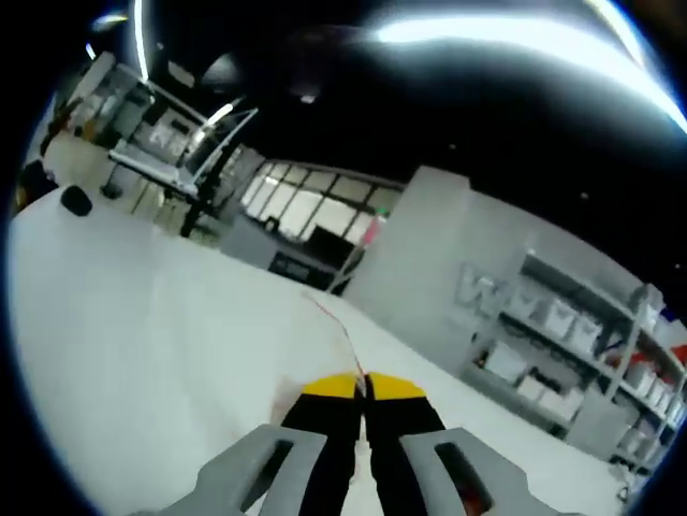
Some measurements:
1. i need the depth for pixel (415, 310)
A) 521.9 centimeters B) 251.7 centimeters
B)
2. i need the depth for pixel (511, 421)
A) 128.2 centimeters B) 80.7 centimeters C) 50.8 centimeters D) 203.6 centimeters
C)
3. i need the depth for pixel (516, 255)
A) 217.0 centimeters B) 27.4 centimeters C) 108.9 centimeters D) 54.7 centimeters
A)
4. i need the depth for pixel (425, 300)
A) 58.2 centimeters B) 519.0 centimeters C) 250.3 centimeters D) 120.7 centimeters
C)
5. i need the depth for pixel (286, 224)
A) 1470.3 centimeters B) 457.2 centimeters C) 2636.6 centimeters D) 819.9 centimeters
B)
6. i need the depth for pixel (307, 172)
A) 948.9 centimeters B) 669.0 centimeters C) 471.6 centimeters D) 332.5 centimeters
C)
